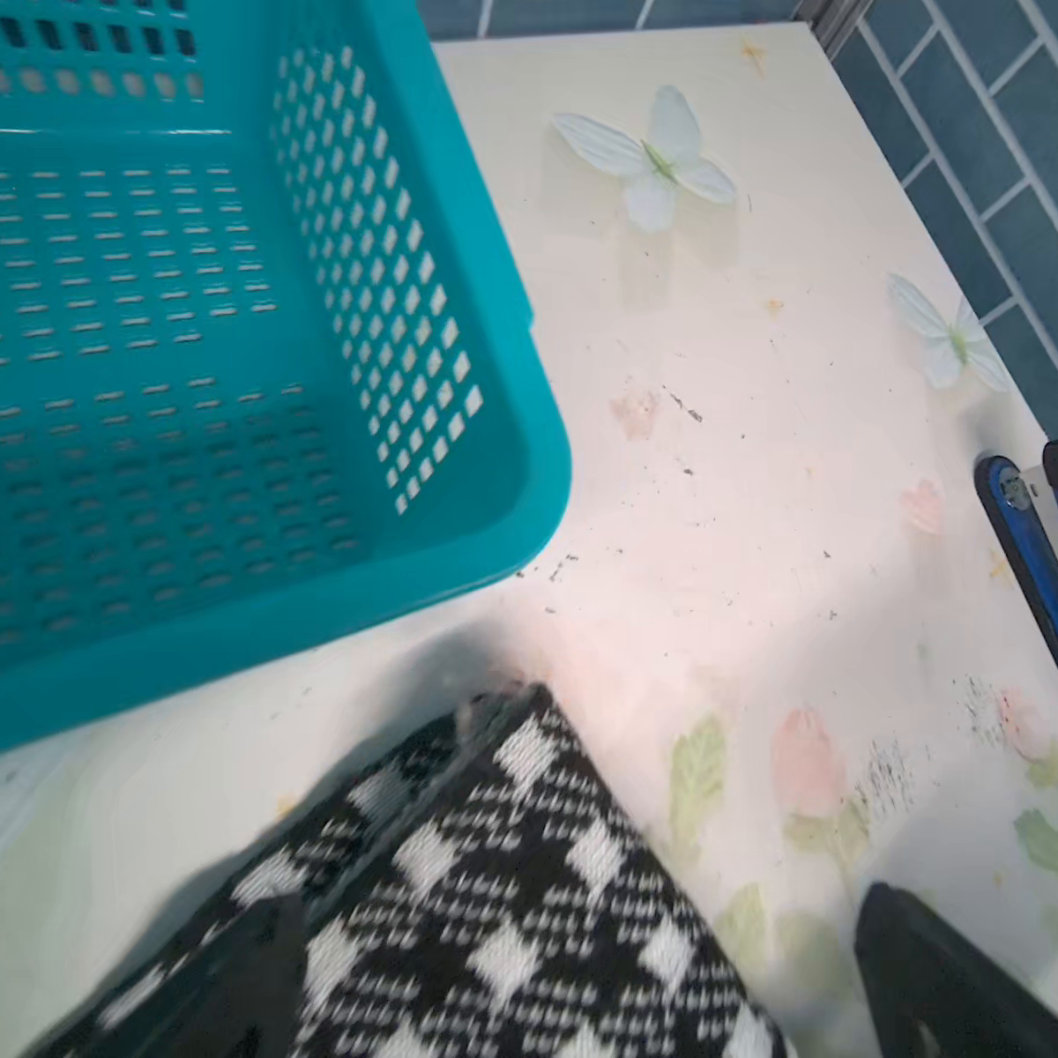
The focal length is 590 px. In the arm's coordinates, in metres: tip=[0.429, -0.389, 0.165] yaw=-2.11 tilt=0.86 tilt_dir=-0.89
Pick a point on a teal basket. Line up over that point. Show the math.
Teal basket: at (154, 413)
Where the gripper would land: (450, 832)
Offset right in the image ~ -0.116 m
Offset up in the image ~ 0.139 m
Image right, in the arm's axes = (cos(yaw), sin(yaw)) = (cos(-2.11), sin(-2.11)) = (-0.513, -0.858)
Image up, in the arm's axes = (-sin(yaw), cos(yaw)) = (0.858, -0.513)
Move = offset right * image right + offset up * image up = -0.116 * (-0.513, -0.858) + 0.139 * (0.858, -0.513) = (0.179, 0.028) m
Target = tip + move = (0.429, -0.389) + (0.179, 0.028) = (0.608, -0.361) m
Distance to move = sqrt(0.179**2 + 0.028**2) = 0.181 m
Lined up before the move (within 0.02 m)? 0.181 >= 0.02, so no
